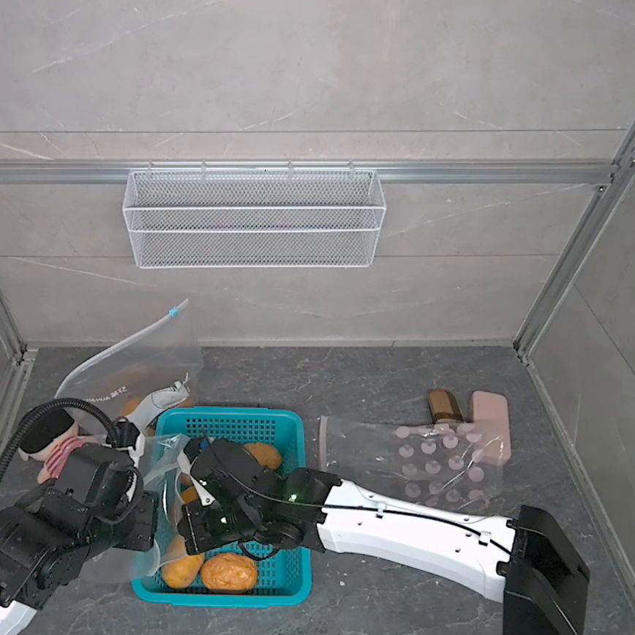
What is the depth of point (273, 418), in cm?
98.0
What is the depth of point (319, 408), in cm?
112.5
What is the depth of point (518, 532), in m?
0.48
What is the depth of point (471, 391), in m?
1.14
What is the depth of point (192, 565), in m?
0.86
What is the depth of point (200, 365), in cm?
98.6
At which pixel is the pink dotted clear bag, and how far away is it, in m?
(451, 465), 0.950 m
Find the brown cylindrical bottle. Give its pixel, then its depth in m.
(442, 407), 1.087 m
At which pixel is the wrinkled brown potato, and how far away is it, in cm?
(224, 571), 83.9 cm
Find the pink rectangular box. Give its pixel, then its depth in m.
(491, 418), 1.092 m
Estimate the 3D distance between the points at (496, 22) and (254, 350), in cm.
71.5
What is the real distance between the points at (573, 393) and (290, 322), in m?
0.62
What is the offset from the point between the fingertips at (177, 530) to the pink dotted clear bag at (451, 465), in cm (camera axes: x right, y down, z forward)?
46.7, -7.0, 17.2
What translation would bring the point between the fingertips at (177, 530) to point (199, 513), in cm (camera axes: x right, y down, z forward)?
4.0, -4.3, -8.5
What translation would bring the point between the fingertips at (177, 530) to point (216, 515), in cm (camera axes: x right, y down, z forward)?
6.3, -4.5, -10.3
